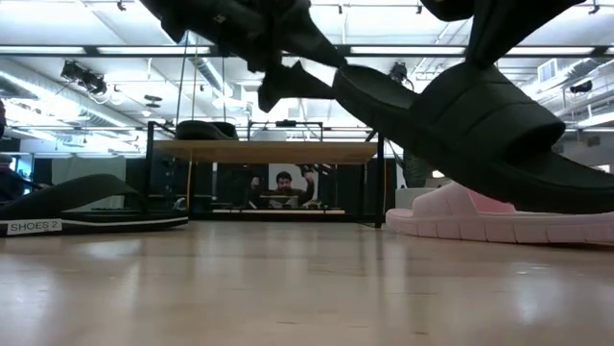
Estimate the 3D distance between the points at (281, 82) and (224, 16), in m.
0.090
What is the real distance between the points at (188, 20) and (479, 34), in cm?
29.7
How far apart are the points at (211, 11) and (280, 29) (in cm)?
9.8
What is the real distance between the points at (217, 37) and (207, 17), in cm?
2.1
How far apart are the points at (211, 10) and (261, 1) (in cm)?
9.1
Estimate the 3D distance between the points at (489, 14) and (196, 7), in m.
0.286
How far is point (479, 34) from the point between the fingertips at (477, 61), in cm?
1.8
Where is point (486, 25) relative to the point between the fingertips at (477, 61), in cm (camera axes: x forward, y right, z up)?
-0.1, 0.6, 2.5
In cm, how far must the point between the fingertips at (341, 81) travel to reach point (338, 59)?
3.0
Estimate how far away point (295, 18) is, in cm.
31.1
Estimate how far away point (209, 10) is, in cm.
33.8
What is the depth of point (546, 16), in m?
0.214
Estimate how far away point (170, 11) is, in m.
0.353
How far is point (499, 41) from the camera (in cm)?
21.3
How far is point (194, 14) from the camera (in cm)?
34.6
